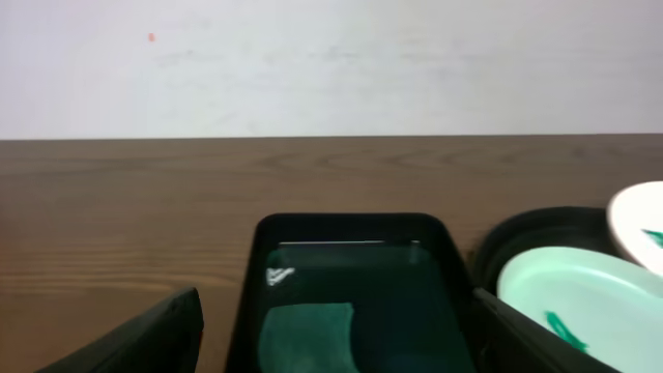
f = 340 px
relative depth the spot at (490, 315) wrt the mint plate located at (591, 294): -9.0 inches.
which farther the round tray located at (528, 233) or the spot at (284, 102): The spot at (284, 102).
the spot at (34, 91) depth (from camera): 20.8 inches.
